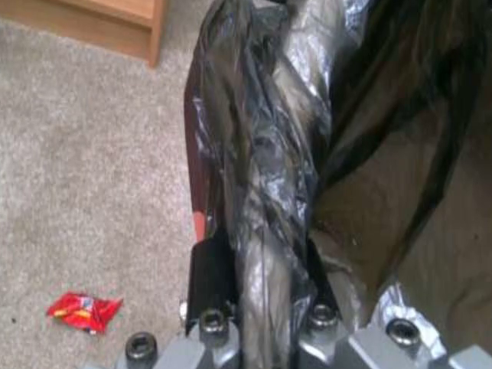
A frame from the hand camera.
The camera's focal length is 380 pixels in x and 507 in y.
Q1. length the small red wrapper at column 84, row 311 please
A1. approx. 71 mm

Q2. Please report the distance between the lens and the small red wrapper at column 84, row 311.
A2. approx. 433 mm

